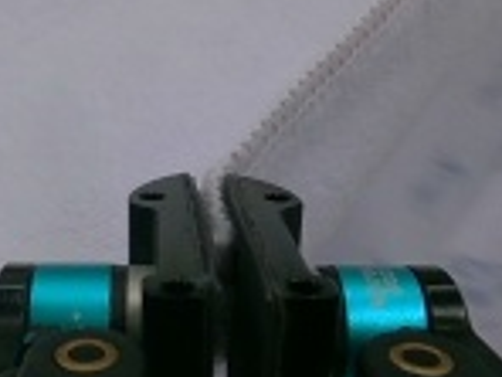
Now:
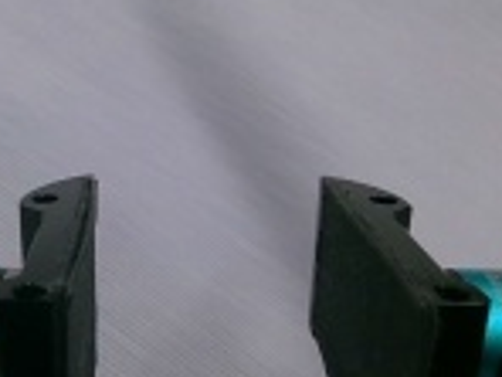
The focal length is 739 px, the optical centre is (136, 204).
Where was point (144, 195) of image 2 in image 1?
hidden
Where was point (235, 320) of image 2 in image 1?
out of view
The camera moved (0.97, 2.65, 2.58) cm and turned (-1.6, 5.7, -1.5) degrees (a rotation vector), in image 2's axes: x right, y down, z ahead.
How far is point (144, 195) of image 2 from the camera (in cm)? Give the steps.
Same point in image 1: hidden, so can't triangulate
Estimated depth ~ 17.0 cm
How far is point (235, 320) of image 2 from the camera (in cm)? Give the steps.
Same point in image 1: out of view, so can't triangulate
Estimated depth ~ 15.3 cm
